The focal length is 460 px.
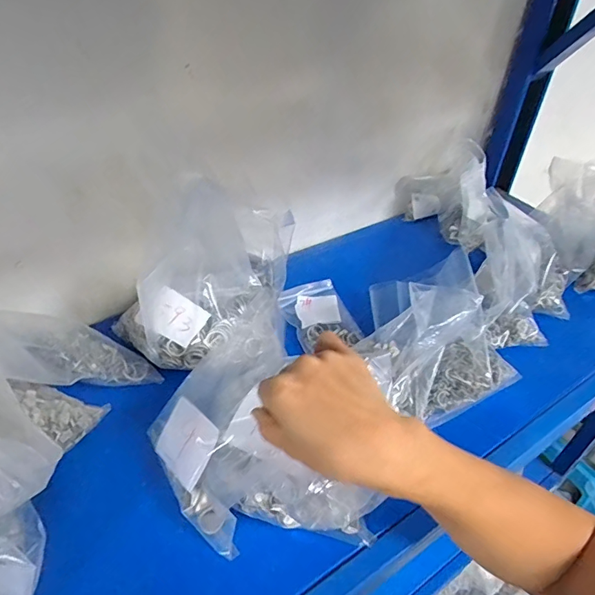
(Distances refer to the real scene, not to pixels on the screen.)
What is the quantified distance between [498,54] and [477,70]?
0.196 feet

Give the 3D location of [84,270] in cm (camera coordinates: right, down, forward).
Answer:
(-23.4, -2.9, 51.8)

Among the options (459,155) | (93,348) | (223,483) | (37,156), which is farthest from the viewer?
(459,155)

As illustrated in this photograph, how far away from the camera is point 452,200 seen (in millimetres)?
684

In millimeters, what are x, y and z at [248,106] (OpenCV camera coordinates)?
(-55, -217, 533)

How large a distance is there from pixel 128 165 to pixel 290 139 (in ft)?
0.650

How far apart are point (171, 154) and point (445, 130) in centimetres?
44.4

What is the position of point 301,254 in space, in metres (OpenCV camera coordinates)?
(0.006, -0.060, 0.652)

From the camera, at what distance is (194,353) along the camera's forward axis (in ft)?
1.544

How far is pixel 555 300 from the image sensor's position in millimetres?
568

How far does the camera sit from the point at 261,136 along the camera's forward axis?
1.829 feet

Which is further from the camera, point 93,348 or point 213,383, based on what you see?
point 93,348

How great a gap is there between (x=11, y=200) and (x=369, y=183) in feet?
1.498

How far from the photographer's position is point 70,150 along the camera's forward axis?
0.457 meters

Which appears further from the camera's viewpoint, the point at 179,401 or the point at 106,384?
the point at 106,384

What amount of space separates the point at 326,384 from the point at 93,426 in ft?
0.917

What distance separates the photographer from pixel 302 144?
0.592 metres

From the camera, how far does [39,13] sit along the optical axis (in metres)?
0.396

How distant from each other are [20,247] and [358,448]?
0.406 metres

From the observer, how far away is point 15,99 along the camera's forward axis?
418 mm

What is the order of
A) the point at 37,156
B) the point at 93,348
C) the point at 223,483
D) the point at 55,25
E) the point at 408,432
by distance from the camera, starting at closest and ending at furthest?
1. the point at 408,432
2. the point at 223,483
3. the point at 55,25
4. the point at 37,156
5. the point at 93,348

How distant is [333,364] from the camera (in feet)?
0.954
